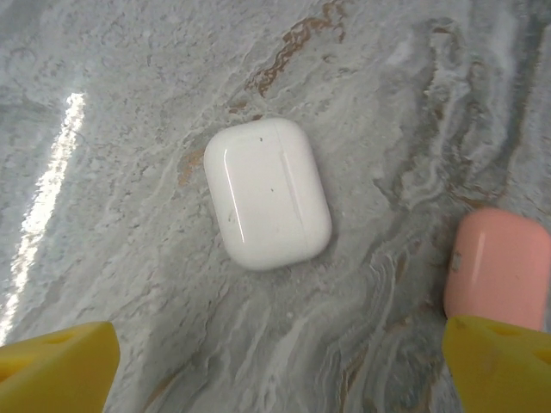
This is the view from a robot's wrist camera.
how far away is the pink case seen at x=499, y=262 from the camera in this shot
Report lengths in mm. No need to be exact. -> 146
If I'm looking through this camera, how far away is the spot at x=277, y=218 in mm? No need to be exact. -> 130
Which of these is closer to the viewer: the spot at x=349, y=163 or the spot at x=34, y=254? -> spot at x=34, y=254
